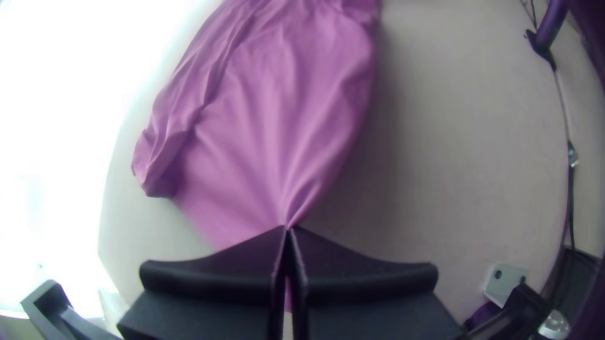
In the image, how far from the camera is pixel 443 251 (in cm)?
13.1

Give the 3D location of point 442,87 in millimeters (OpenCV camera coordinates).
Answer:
(143, -80, 151)

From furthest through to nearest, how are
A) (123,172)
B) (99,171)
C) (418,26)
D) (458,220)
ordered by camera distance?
(99,171) → (123,172) → (418,26) → (458,220)

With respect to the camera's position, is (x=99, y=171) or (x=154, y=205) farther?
(x=99, y=171)

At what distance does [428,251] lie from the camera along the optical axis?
13.6cm

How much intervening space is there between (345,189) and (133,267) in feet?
1.199

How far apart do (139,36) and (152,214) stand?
1.776ft

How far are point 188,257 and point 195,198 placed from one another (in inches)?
2.97

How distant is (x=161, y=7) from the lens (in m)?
0.437

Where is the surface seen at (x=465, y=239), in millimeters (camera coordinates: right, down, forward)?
(142, 52, 124)

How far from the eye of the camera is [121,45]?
394 mm

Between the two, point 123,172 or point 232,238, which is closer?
point 232,238

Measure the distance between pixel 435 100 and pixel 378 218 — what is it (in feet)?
0.386

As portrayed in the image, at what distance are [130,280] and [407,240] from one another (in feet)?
1.405

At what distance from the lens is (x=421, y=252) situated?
0.455 ft

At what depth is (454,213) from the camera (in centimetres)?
13.3

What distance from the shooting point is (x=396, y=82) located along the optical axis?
0.559 feet

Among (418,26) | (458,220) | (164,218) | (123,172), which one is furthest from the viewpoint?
(123,172)

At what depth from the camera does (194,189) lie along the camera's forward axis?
0.231 meters

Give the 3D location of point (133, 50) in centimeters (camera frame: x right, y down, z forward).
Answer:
(-44.2, -35.5, 43.1)

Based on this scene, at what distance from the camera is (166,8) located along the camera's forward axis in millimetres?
454

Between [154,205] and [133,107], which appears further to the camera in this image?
[133,107]

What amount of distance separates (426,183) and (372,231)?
0.059 meters
